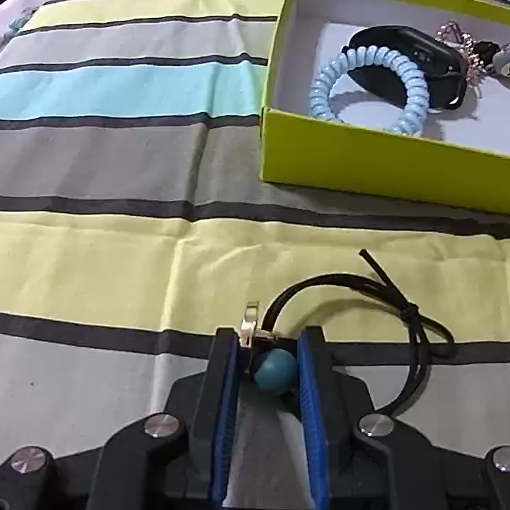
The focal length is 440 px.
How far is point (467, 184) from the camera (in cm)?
15.2
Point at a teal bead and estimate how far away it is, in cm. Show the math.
Position in the image: (274, 376)
Endpoints: (265, 391), (291, 352)
Apparent size = sqrt((291 - 265)**2 + (391 - 352)**2) = 47 px
True size ~ 1.3 cm
Depth = focal length * true size / apparent size = 440 * 1.3 / 47 = 12.2 cm
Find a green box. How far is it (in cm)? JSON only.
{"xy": [302, 150], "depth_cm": 15.3}
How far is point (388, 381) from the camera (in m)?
0.125
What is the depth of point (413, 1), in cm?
23.6
